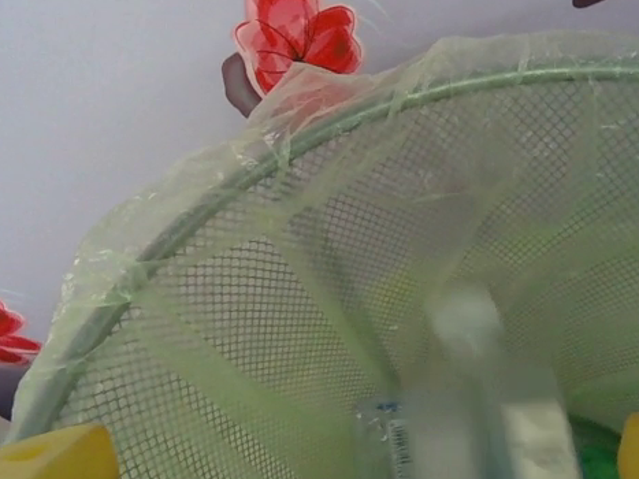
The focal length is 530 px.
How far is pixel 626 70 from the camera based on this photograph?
0.500 feet

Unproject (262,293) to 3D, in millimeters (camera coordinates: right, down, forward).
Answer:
(-20, 19, 192)

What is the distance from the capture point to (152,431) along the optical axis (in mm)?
170

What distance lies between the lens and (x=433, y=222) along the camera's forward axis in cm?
20.8

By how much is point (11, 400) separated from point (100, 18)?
0.386 m

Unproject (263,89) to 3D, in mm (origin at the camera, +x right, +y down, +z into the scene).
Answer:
(-34, -93, 332)

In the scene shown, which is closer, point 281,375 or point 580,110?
point 580,110

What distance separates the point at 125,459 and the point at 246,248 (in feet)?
0.239

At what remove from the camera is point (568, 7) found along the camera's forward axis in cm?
32.8

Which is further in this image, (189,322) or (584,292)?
(584,292)

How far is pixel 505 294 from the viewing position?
24.6 centimetres

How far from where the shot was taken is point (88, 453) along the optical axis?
0.089 meters

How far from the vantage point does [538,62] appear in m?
0.162

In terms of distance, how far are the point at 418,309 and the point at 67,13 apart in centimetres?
23.2

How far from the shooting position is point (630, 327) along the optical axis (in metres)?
0.230

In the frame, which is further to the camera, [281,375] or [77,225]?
[77,225]

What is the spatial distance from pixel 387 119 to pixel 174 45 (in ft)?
0.582

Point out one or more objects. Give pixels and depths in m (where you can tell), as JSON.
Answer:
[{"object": "clear plastic bottle", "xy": [470, 457]}, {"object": "round translucent bin", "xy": [259, 320], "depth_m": 0.196}]
